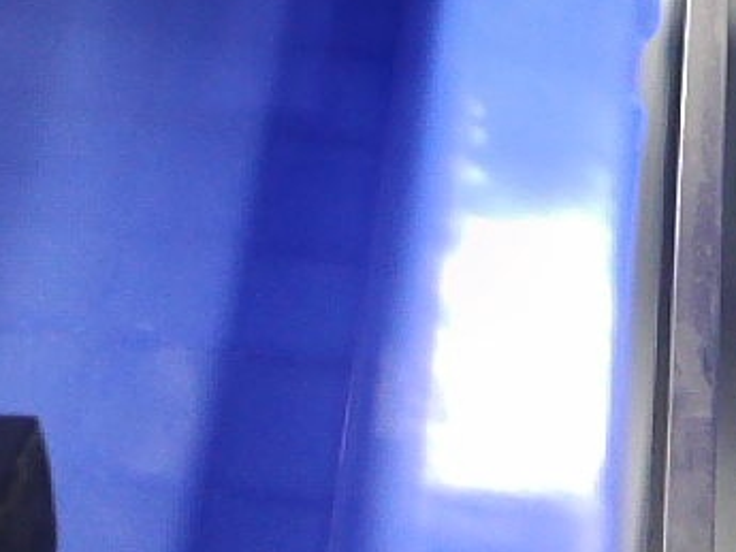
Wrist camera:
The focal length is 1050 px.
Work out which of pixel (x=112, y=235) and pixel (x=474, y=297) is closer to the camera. pixel (x=474, y=297)
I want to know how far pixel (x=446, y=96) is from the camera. 126 millimeters
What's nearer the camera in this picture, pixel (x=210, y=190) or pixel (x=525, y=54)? pixel (x=525, y=54)
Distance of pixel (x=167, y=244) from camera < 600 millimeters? yes
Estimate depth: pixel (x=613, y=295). 117 millimeters
